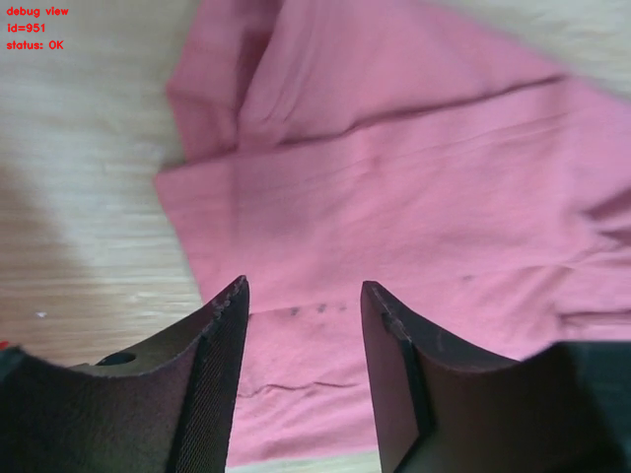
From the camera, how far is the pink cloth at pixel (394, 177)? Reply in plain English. Approximately 191 millimetres.
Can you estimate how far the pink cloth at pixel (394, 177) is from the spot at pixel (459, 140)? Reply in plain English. 37 millimetres
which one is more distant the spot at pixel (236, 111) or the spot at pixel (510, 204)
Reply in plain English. The spot at pixel (510, 204) lies farther out.
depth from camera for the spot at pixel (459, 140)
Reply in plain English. It's 190 millimetres away.
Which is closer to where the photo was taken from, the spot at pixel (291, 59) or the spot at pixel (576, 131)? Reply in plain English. The spot at pixel (291, 59) is in front.
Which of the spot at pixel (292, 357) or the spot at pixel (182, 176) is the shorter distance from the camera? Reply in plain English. The spot at pixel (182, 176) is closest.
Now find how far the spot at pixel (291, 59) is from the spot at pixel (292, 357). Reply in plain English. Around 161 millimetres.
